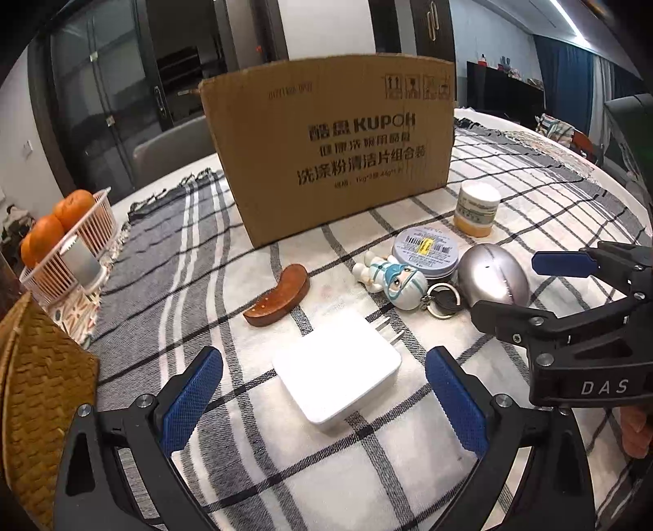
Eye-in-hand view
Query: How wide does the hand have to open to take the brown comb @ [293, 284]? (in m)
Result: 0.019
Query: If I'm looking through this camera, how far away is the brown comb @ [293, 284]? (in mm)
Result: 173
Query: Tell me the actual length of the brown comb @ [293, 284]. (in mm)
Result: 52
